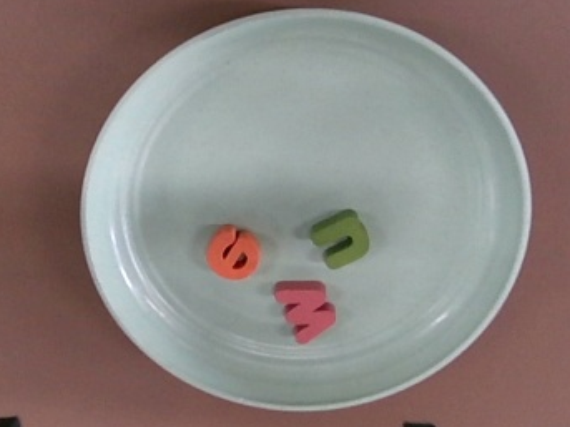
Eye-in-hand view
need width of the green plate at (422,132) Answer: 19.5 centimetres or so.
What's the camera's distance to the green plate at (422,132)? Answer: That's 28.8 centimetres.
